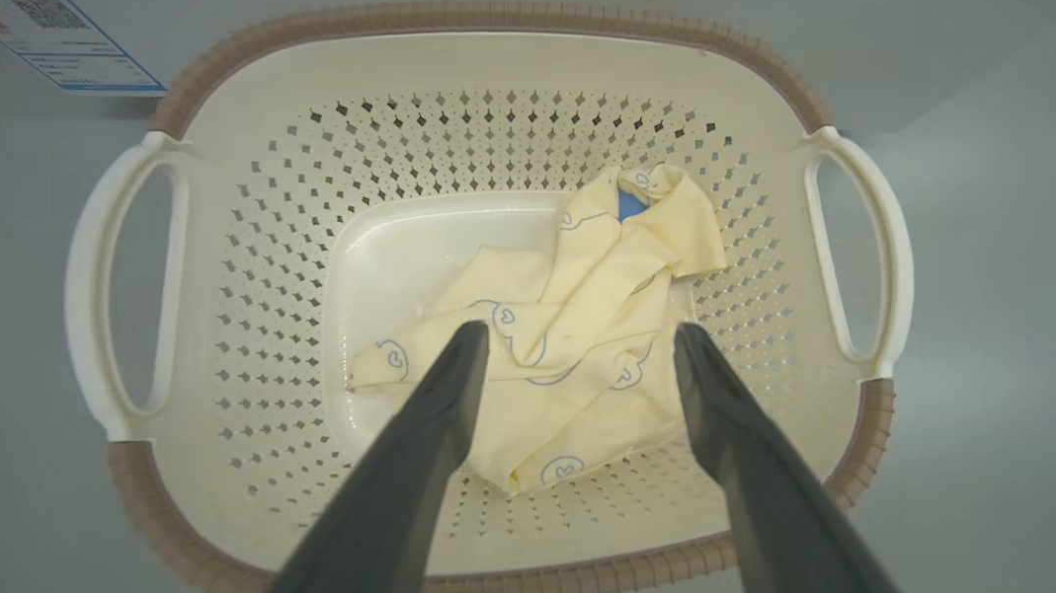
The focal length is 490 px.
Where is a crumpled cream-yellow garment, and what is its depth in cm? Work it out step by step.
Position in the image: (584, 317)
Endpoints: (498, 248), (630, 453)
Span in pixels = √((630 - 498)² + (453 - 248)²) = 244 px
Real span ≈ 14.7 cm
Distance from the camera = focal length × real span / span in pixels = 490 × 14.7 / 244 = 29.5 cm
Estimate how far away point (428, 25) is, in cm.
21.4
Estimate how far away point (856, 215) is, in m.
0.389
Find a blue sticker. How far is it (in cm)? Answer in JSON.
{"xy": [44, 22], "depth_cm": 23.0}
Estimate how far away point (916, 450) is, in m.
0.353
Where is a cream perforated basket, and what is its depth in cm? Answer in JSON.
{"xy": [277, 219], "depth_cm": 26.3}
